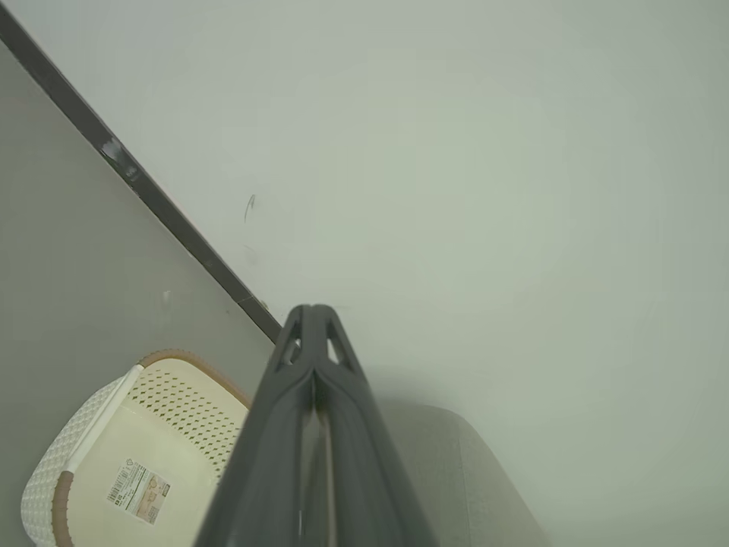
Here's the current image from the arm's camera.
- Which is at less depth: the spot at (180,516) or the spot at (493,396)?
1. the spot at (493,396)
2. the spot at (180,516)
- 2
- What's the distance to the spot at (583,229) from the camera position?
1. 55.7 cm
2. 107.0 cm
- 1
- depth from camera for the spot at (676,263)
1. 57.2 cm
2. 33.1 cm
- 1
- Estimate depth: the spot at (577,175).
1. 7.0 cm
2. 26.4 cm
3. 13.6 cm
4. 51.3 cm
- 4
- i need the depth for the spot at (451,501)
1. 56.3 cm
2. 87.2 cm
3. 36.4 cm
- 1
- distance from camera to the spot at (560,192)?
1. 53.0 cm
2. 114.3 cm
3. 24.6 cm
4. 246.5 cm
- 1
